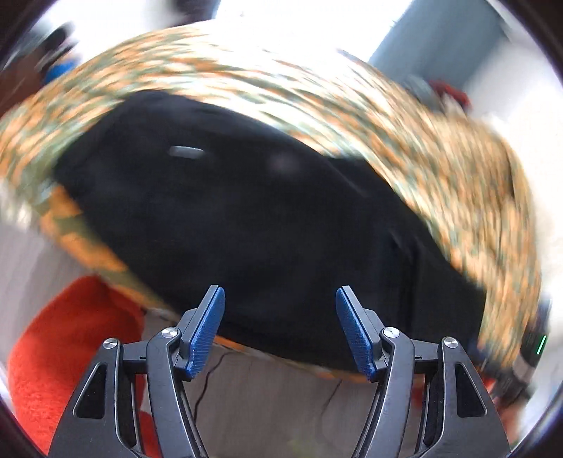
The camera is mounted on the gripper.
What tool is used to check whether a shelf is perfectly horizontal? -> A spirit level
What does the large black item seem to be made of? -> Fabric
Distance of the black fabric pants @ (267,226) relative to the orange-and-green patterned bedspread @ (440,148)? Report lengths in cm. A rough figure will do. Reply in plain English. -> I get 102cm.
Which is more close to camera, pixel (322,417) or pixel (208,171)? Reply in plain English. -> It's pixel (208,171).
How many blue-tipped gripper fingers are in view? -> Two
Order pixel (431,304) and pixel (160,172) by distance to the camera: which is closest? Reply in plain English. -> That's pixel (160,172).
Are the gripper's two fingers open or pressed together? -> Open
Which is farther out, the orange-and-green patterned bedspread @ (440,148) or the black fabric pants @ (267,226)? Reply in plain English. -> I think the orange-and-green patterned bedspread.
